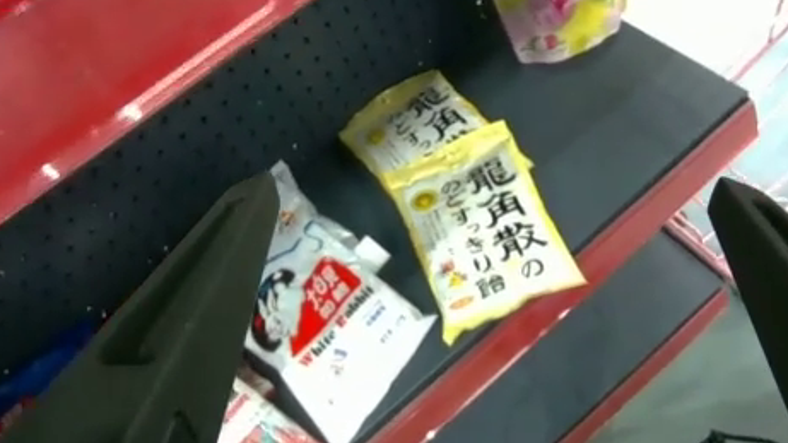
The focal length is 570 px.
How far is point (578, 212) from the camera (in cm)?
53.0
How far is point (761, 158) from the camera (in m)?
1.039
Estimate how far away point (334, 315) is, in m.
0.492
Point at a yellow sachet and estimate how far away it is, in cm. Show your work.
Pixel: (496, 260)
Opposite edges: (418, 256), (541, 201)
Apparent span = √((541 − 418)² + (256 − 201)²) = 135 px
Real span ≈ 12.4 cm
Distance = focal length × real span / apparent span = 570 × 12.4 / 135 = 52.4 cm
